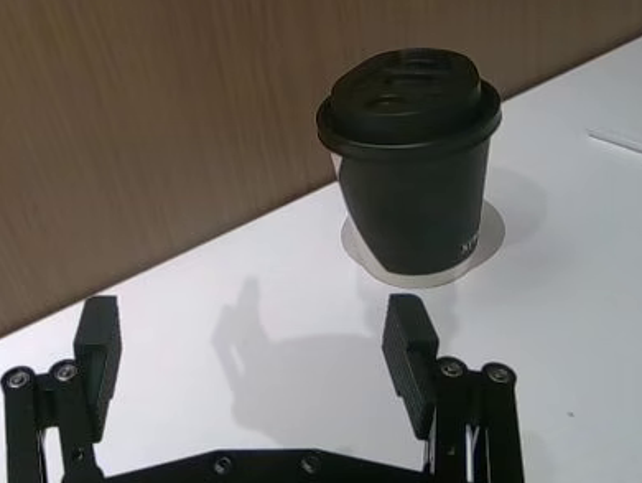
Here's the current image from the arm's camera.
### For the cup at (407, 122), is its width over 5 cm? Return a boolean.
True

